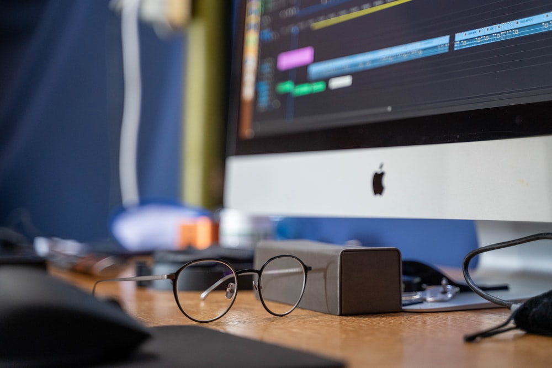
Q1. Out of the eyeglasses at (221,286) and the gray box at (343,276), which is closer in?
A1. the gray box

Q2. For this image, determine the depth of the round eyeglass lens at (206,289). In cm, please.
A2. 74.1 cm

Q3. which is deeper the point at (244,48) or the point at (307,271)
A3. the point at (244,48)

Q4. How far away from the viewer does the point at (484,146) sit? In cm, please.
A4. 63.7 cm

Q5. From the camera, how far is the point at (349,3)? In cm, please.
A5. 78.2 cm

